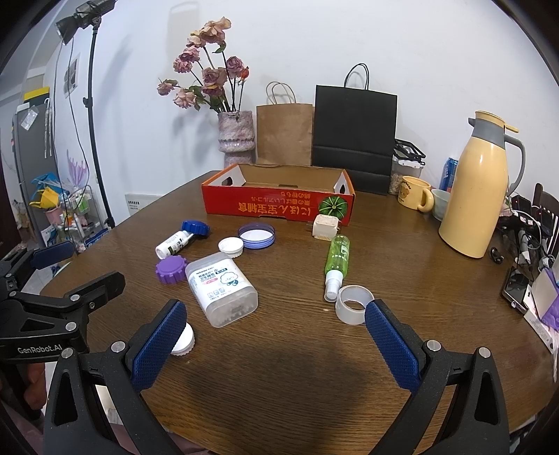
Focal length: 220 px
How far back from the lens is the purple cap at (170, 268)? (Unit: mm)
290 mm

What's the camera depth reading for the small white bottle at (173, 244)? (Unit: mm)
334 mm

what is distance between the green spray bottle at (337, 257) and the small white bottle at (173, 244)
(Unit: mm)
264 mm

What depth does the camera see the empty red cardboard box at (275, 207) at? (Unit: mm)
440 mm

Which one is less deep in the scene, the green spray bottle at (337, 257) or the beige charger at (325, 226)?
the green spray bottle

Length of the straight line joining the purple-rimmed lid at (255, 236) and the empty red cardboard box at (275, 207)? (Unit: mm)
86 mm

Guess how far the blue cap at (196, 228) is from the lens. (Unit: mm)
365 mm

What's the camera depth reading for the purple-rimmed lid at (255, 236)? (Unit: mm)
391 mm

